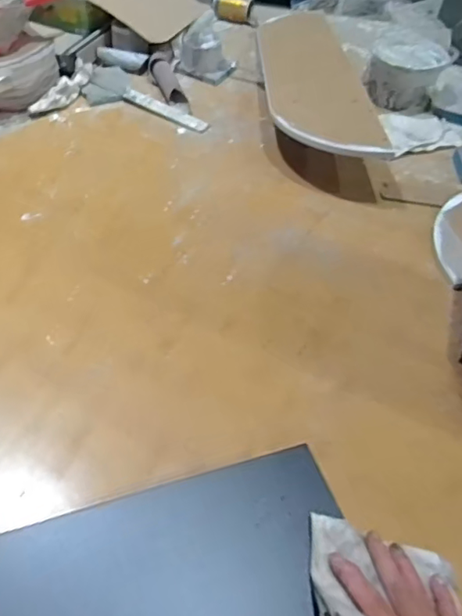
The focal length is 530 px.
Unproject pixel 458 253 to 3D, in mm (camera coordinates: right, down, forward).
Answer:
(301, -87, 796)

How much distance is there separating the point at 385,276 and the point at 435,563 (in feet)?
1.058

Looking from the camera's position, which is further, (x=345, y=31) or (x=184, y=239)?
(x=345, y=31)

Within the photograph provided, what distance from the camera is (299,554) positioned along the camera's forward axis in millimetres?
555

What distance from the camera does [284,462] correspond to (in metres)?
0.604

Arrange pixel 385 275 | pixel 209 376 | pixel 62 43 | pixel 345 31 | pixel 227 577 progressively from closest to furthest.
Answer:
pixel 227 577 → pixel 209 376 → pixel 385 275 → pixel 62 43 → pixel 345 31

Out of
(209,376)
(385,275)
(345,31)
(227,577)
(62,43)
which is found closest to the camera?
(227,577)

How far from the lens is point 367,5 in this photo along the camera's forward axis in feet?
4.138

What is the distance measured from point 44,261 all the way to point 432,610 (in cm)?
52.5

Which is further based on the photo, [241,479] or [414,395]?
[414,395]

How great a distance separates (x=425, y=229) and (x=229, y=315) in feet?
1.074

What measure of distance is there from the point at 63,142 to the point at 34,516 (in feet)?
1.966

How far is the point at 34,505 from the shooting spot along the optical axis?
55.5 cm

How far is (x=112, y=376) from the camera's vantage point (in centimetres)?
63.8

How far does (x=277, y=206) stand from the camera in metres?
0.837

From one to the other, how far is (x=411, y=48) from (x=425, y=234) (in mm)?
407

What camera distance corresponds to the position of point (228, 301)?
731mm

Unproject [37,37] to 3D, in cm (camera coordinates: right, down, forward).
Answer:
(-38.1, -53.1, 91.3)

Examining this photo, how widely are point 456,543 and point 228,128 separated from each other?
0.654m

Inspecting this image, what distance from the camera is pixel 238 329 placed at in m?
0.705

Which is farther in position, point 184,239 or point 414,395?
point 184,239

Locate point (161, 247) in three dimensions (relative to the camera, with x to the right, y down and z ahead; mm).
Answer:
(-101, -89, 761)

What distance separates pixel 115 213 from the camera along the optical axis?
30.66 inches
